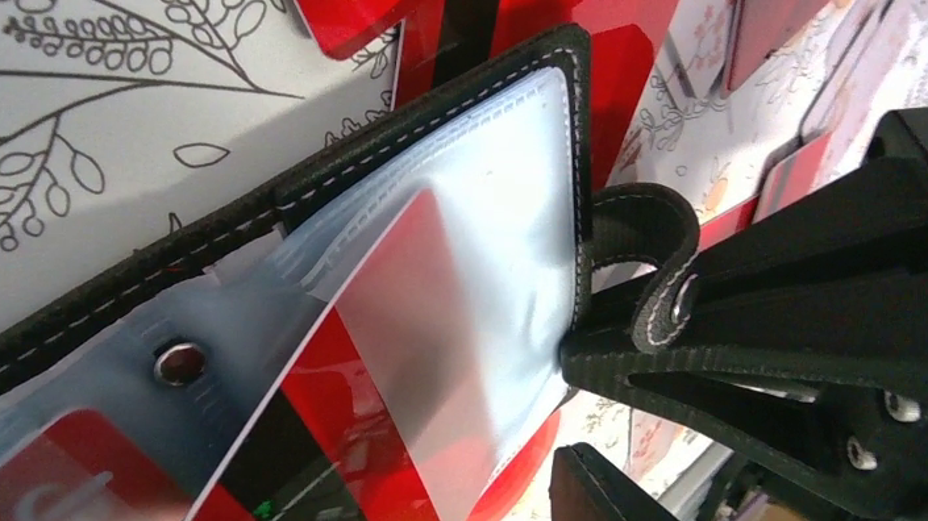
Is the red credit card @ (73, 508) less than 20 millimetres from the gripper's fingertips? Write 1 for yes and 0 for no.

0

